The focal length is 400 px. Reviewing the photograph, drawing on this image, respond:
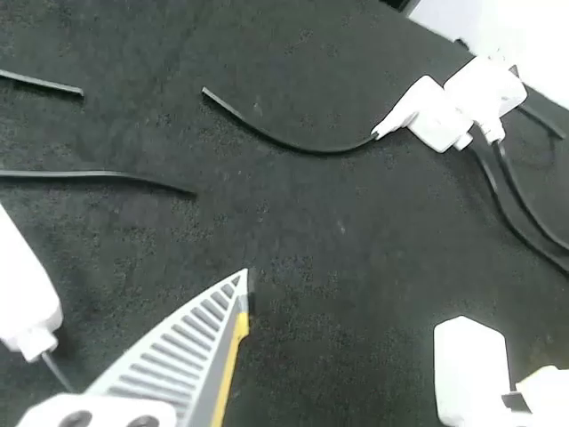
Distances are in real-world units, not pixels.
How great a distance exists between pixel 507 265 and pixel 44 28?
1.005ft

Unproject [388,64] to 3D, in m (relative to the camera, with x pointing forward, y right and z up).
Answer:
(0.320, 0.090, 0.116)

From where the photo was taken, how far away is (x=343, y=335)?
0.636ft

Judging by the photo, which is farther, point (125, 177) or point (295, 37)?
point (295, 37)

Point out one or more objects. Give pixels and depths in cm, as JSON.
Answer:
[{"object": "white two-prong plug", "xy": [420, 112], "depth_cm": 28.2}]

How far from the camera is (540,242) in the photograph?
0.942ft

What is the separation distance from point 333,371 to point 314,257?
0.06 meters

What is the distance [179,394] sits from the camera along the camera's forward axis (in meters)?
0.08

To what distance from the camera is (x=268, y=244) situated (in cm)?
20.1

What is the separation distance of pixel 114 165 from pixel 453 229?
206mm

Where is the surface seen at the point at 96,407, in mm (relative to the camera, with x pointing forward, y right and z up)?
(68, -30, -33)

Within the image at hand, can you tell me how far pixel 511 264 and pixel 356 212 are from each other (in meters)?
0.12

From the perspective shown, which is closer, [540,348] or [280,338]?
[280,338]

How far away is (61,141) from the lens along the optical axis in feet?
0.61

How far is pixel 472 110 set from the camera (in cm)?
27.0

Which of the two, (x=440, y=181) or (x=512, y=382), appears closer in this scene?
(x=512, y=382)

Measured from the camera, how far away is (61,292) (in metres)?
0.16

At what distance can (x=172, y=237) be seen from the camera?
0.18 m
